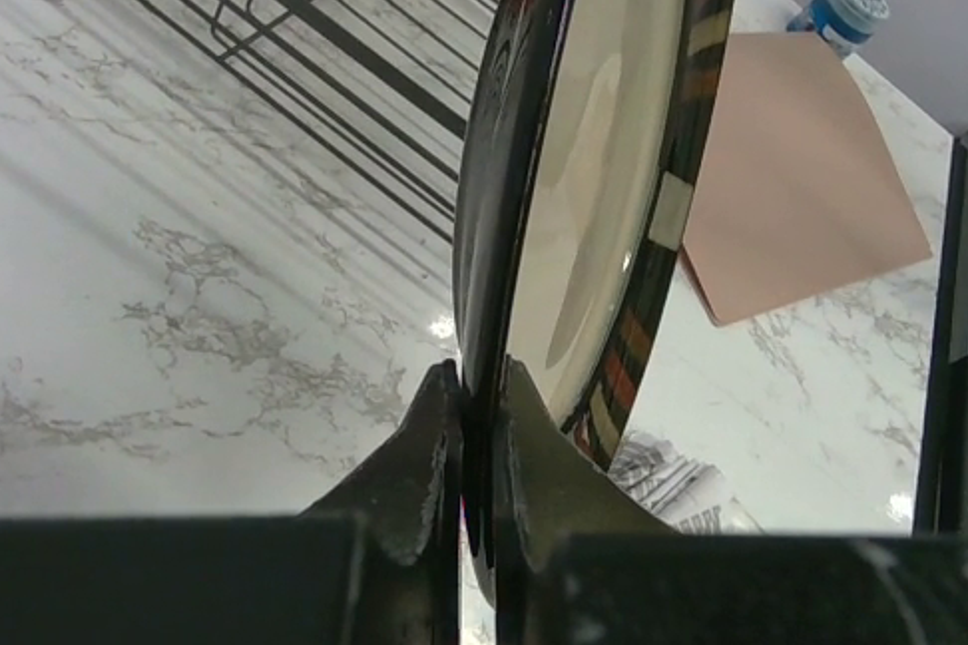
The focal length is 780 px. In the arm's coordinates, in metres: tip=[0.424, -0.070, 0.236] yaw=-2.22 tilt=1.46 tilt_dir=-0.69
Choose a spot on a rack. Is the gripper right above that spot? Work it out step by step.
Rack: at (379, 98)
Going straight down, the gripper lands at: (276, 596)
Error right in the picture ≈ 0.020 m
Error up in the picture ≈ 0.294 m
Picture right, in the arm's axes = (cos(yaw), sin(yaw)) = (cos(-2.22), sin(-2.22)) = (-0.605, -0.797)
Picture up, in the arm's axes = (-sin(yaw), cos(yaw)) = (0.797, -0.605)
Move = error right * picture right + error up * picture up = 0.020 * (-0.605, -0.797) + 0.294 * (0.797, -0.605) = (0.222, -0.194) m
Target = tip + move = (0.424, -0.070) + (0.222, -0.194) = (0.646, -0.264) m
Length of the move = sqrt(0.222^2 + (-0.194)^2) = 0.295 m
Lined up (within 0.02 m)? 0.295 >= 0.02, so no
